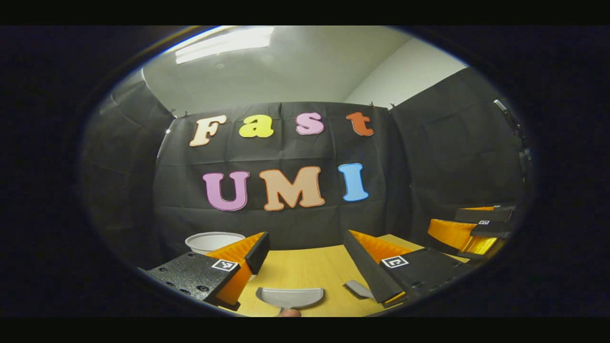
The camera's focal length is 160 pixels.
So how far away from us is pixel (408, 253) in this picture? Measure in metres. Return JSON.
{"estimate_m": 0.07}
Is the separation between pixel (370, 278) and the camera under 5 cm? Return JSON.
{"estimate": false}
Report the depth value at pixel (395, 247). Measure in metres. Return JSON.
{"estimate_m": 0.09}
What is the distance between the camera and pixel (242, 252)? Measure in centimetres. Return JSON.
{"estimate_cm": 9}
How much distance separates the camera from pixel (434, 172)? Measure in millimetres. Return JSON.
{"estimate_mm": 630}
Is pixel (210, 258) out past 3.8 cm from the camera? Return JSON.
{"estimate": true}
